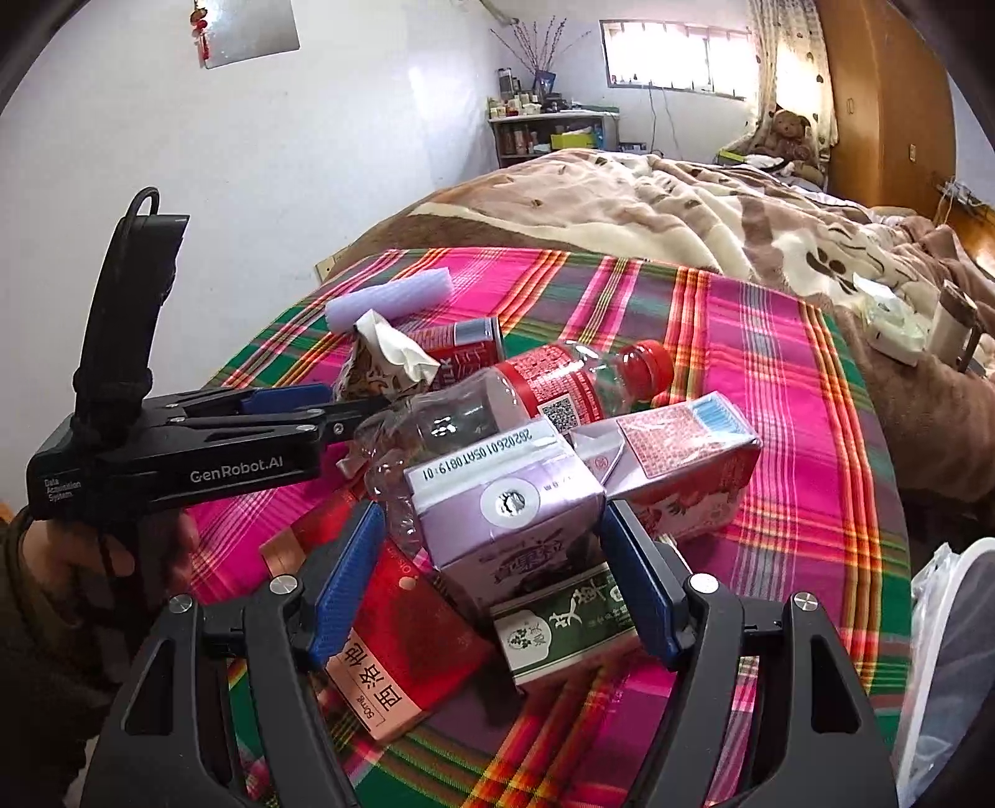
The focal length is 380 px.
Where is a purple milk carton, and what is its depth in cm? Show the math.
Location: (510, 516)
Opposite edges: (428, 549), (593, 476)
Apparent size = √((593 - 428)² + (549 - 476)²) = 180 px
Physical size ≈ 5.1 cm
Distance from the camera = focal length · physical size / apparent size = 380 · 5.1 / 180 = 10.8 cm
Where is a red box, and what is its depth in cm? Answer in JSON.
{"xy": [398, 653], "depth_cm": 11.8}
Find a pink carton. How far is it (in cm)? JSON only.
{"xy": [678, 473], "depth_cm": 11.7}
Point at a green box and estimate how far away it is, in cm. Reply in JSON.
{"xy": [566, 628], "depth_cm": 10.7}
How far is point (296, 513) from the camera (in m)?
0.192
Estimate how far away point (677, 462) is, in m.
0.120
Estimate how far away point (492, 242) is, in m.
0.534
